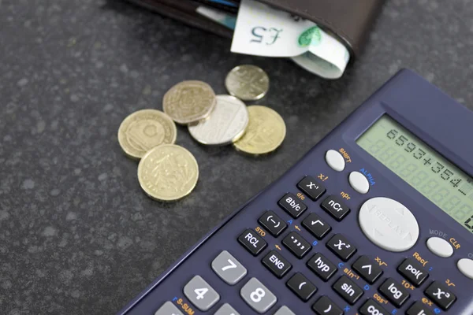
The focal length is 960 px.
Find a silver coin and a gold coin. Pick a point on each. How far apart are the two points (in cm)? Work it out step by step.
Silver coin: pixel (222, 122), depth ≈ 37.3 cm
Gold coin: pixel (168, 172), depth ≈ 36.2 cm
Offset across the image ≈ 2.8 cm
Depth offset = 37.3 - 36.2 = 1.1 cm
Straight-line distance = sqrt(offset across the image^2 + depth offset^2) = sqrt(2.8^2 + 1.1^2) = 3.0 cm
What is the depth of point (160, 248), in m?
0.351
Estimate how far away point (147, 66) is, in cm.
39.1
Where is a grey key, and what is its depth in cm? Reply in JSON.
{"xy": [201, 294], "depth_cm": 31.7}
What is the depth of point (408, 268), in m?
0.320
